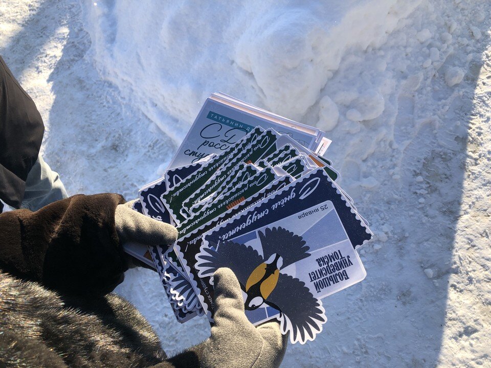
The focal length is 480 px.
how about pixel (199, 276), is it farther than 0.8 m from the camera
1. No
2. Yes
1
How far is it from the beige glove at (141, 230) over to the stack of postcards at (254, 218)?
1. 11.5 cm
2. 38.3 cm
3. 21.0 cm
1
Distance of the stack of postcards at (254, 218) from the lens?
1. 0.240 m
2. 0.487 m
2
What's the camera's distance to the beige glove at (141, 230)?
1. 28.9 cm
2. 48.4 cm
2
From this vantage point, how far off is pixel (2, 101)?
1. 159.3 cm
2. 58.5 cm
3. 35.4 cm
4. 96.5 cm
2
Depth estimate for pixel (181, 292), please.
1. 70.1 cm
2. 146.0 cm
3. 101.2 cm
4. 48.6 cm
4
